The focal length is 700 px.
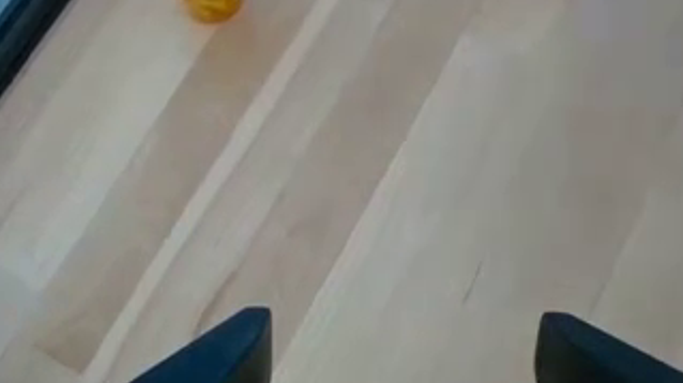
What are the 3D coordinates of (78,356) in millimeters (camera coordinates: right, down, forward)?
(-149, 93, 388)

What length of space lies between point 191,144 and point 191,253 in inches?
2.72

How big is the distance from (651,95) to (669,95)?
1.0cm

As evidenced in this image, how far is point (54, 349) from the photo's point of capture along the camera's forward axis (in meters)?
0.390

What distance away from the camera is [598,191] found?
15.83 inches

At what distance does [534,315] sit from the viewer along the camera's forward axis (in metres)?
0.381

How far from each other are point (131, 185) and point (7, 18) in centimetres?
14.1

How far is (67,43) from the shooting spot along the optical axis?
456 millimetres

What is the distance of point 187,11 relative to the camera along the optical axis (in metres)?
0.459

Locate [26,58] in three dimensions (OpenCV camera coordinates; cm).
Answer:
(-20.4, -8.6, 45.3)

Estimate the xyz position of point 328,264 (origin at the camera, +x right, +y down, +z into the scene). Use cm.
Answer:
(-0.7, 4.2, 39.8)

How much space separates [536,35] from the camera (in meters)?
0.438

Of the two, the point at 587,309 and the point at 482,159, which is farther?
the point at 482,159

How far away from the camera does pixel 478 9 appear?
0.446m

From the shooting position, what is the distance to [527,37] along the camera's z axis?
0.438 m

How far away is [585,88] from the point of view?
1.390 feet

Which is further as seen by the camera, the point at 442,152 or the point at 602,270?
the point at 442,152

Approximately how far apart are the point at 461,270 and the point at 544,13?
176mm

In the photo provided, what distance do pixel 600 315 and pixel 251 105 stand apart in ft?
0.786

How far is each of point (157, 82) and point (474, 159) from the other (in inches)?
8.03

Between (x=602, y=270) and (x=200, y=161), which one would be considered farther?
(x=200, y=161)
